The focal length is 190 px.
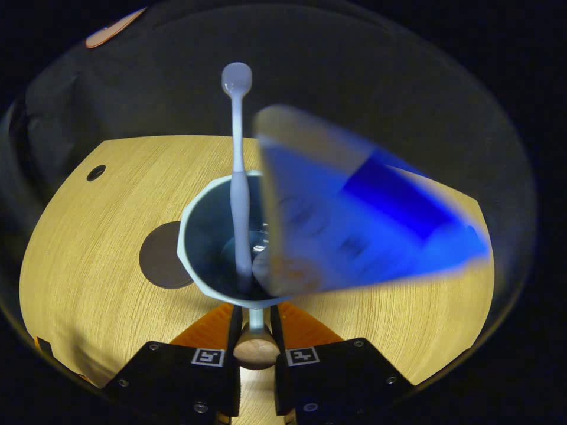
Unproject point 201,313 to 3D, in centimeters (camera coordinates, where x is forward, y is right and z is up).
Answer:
(17.5, -9.1, -13.4)

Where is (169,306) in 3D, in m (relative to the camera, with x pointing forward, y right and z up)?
(0.172, -0.134, -0.132)

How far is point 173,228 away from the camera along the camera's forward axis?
0.758 ft

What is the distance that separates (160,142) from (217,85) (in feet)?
0.743

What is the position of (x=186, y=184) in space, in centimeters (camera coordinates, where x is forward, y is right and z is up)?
(28.1, -15.9, 5.5)

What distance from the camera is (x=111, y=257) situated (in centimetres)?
18.5

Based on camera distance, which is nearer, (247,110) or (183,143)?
(247,110)

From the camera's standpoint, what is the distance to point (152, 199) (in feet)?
0.841

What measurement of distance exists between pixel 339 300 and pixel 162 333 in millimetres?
230

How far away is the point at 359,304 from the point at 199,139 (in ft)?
1.485

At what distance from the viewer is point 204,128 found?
0.314m

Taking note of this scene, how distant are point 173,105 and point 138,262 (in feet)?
1.034

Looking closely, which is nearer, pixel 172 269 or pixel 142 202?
pixel 172 269

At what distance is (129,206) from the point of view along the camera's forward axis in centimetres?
24.1

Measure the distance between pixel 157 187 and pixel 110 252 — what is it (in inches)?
6.04

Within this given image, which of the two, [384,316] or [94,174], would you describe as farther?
[94,174]

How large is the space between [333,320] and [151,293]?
0.774 ft

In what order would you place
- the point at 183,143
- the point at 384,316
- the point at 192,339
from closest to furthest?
the point at 192,339
the point at 384,316
the point at 183,143

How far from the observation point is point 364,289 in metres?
0.222

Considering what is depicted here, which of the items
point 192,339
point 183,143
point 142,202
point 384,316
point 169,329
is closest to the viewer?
point 192,339

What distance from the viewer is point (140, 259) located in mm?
194

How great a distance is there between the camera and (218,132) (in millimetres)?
323

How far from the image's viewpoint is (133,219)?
230 millimetres
